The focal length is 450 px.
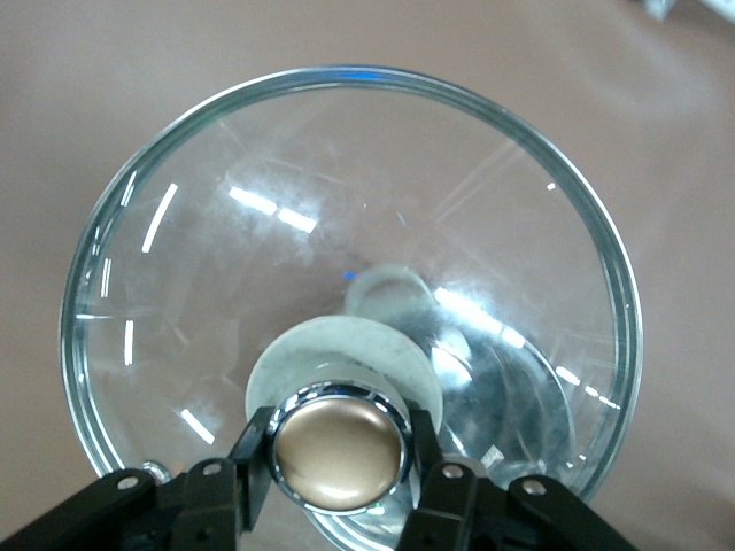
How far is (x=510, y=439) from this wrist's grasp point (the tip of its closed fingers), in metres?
0.088

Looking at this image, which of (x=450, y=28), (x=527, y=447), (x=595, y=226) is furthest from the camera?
(x=450, y=28)

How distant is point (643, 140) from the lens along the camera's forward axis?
1.533 feet

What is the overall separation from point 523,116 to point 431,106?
16.3cm

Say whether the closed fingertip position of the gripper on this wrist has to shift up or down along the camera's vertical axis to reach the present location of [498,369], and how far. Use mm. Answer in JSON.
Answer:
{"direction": "up", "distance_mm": 20}

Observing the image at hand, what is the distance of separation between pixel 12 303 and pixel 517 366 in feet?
1.704

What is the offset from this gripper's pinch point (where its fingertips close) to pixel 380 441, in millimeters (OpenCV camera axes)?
(13, -15, -35)

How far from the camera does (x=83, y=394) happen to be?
0.189 meters

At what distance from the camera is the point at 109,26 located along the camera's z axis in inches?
17.23

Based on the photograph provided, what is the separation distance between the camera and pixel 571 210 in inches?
14.52

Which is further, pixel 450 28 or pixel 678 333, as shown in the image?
pixel 678 333

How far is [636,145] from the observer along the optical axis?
0.468 meters

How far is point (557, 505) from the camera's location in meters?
0.101

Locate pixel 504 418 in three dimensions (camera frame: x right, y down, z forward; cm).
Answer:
(6.3, 6.5, 20.9)

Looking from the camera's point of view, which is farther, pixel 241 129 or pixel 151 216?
pixel 241 129

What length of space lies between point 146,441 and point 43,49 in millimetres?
440

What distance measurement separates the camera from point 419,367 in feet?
0.513

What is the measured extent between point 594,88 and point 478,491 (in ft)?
1.564

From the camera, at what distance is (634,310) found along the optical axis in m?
0.183

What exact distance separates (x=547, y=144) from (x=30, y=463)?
60.5cm

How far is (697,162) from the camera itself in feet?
1.549

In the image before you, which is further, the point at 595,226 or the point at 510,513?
the point at 595,226

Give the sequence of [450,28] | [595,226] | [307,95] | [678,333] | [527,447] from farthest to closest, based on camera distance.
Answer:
[678,333] > [450,28] > [307,95] > [527,447] > [595,226]

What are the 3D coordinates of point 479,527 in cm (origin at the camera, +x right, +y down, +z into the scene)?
(2.6, 5.9, 10.5)

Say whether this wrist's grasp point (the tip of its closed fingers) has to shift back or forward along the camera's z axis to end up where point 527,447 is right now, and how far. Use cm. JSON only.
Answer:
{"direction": "forward", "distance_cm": 4.2}

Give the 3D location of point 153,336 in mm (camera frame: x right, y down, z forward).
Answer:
(-105, 27, 213)

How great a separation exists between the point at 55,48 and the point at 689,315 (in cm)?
72.3
